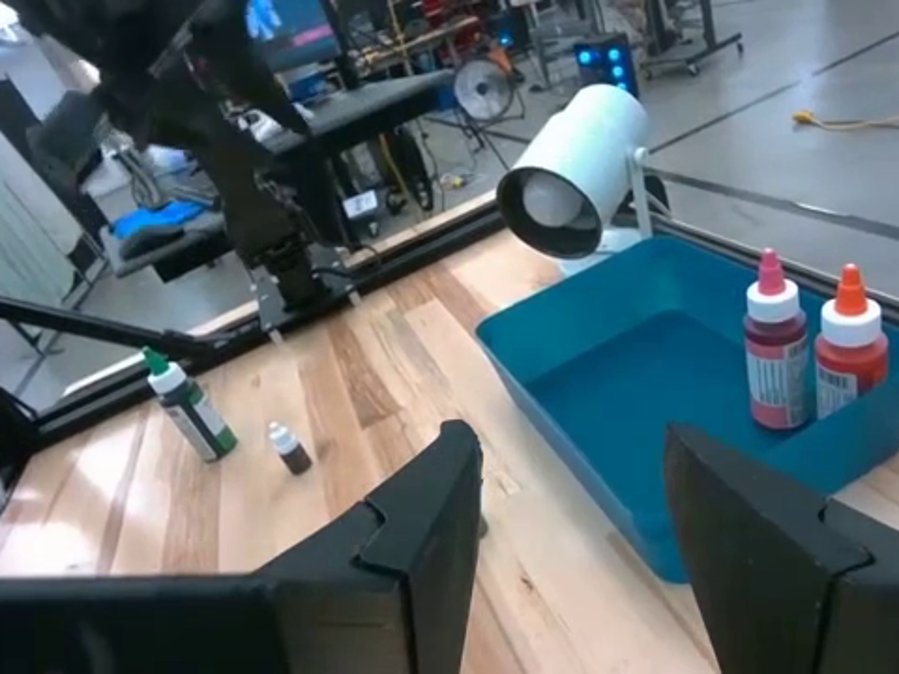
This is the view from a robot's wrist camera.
(1) Imagine someone sliding the blue tray near (615,349) over to the red cap near (853,293). Right or left, in the image?
Solution: Right
(2) Would getting the bottle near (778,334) to the blue tray near (615,349) involve moving it closer to the camera or farther from the camera?
Solution: Farther
(3) Which way along the image's horizontal axis does the bottle need to go to meet the blue tray near (615,349)? Reply with left or right.
Solution: Left
(4) If the gripper travels 40 cm the way it's pointing, do its fingertips stop short of the point level with the red cap near (853,293)? True or false?
Solution: False
